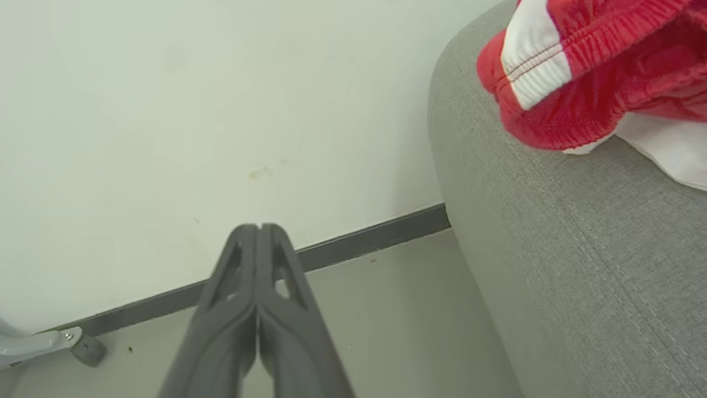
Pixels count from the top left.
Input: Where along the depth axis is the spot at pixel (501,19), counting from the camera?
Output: 16.8 inches.
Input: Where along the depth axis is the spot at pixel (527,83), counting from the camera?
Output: 7.5 inches.
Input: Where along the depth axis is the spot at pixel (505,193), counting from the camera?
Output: 12.8 inches.
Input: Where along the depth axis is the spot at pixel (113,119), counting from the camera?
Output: 22.4 inches.
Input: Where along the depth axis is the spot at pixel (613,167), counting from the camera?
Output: 10.3 inches.
